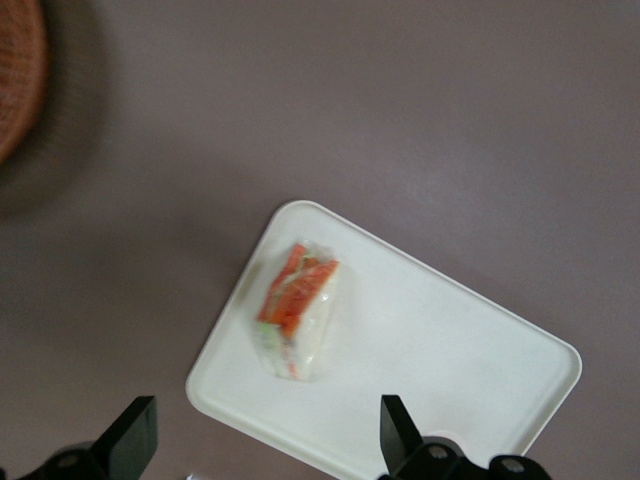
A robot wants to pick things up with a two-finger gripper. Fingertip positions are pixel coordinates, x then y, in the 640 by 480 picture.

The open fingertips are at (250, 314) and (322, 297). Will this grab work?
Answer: Yes

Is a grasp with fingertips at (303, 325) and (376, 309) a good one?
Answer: No

